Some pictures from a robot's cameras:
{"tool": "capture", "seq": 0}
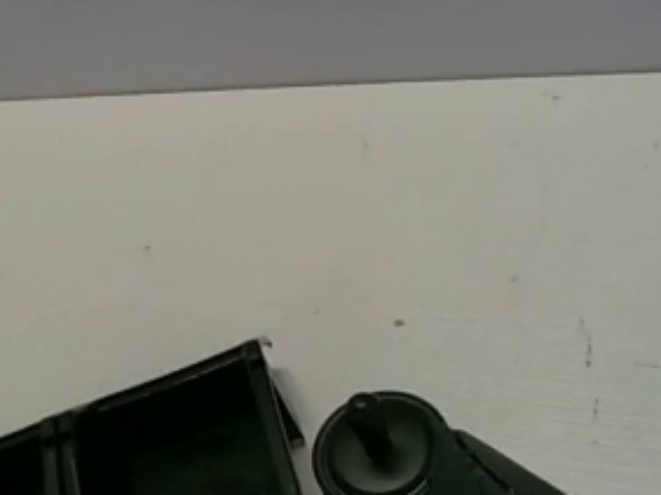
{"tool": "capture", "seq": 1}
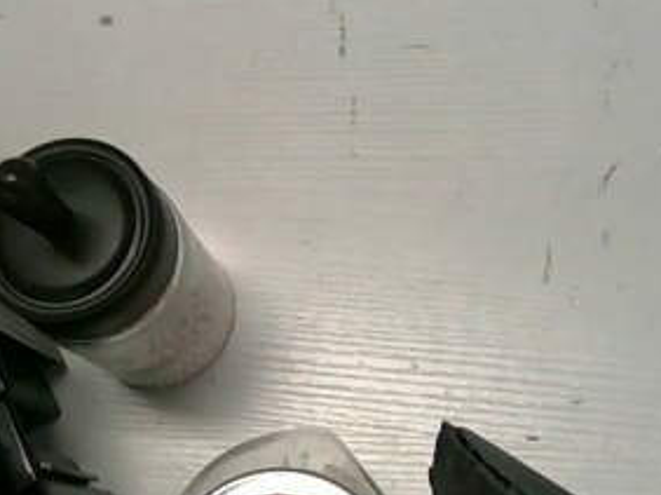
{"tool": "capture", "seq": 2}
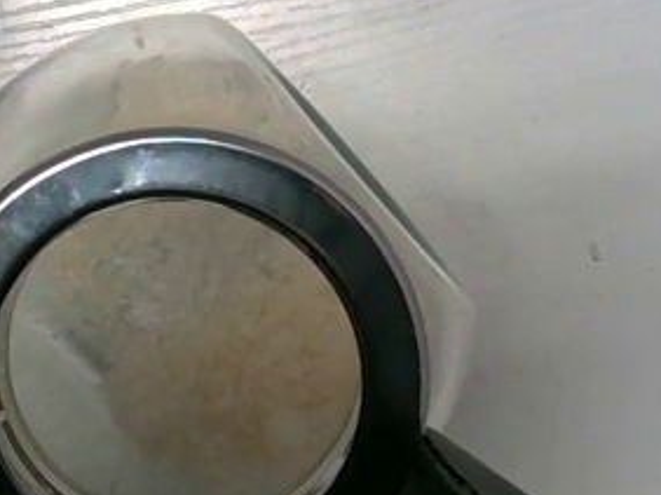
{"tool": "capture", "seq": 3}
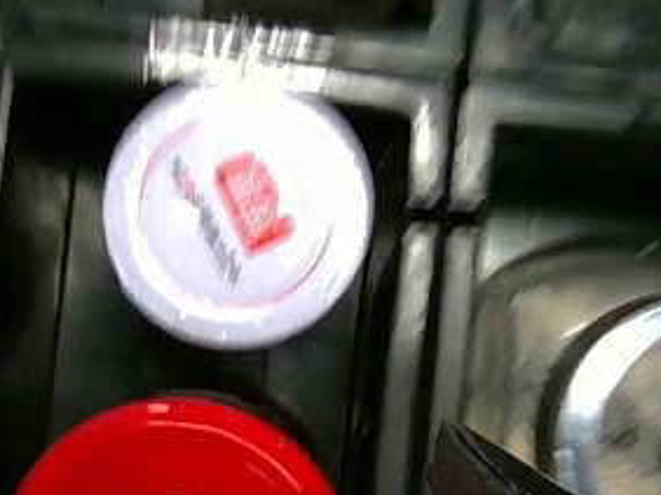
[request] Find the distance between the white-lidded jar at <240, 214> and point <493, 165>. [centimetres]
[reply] 7.5 cm
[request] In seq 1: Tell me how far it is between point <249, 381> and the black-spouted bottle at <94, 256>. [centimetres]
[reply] 11.4 cm
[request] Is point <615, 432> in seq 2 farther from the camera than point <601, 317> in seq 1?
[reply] no
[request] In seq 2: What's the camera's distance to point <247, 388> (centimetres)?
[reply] 12.4 cm
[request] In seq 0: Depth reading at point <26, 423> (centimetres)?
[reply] 59.3 cm
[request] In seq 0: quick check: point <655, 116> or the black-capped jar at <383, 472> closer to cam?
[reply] the black-capped jar at <383, 472>
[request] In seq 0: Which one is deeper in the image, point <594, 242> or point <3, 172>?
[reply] point <3, 172>
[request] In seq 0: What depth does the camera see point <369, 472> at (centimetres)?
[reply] 38.9 cm
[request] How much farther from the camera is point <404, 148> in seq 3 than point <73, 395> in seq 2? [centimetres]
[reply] 11.5 cm
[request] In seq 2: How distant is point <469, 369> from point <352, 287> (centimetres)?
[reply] 11.7 cm
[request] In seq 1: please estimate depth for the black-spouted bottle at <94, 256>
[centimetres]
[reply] 27.8 cm
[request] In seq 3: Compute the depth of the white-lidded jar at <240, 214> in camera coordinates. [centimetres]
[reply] 21.1 cm
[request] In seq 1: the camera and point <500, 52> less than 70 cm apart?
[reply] yes
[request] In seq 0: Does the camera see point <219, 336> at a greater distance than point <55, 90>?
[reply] no
